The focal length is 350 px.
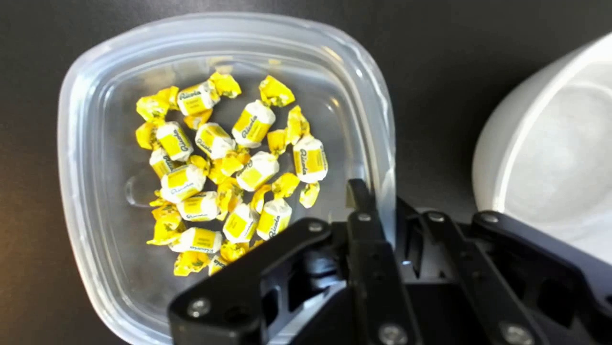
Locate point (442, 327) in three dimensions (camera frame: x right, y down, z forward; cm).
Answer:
(3.1, 3.5, 8.1)

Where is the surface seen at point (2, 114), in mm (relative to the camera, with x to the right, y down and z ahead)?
(-206, -40, 237)

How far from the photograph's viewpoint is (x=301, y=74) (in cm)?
19.2

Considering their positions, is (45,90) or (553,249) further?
(45,90)

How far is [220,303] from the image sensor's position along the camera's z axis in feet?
0.283

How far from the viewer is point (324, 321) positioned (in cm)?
8.3

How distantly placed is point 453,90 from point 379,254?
0.188 meters

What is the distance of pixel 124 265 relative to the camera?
219mm

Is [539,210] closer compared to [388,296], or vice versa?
[388,296]

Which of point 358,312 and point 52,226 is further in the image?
point 52,226

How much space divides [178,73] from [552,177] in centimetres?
26.1

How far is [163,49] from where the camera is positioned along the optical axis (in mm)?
185

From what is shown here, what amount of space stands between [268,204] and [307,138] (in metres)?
0.047

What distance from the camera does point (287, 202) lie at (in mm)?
222

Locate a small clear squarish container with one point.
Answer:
(69, 157)

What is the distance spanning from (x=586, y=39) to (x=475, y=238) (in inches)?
8.48

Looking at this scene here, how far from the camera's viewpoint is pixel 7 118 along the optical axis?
0.238 m

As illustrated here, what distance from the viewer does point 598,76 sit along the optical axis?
0.734ft
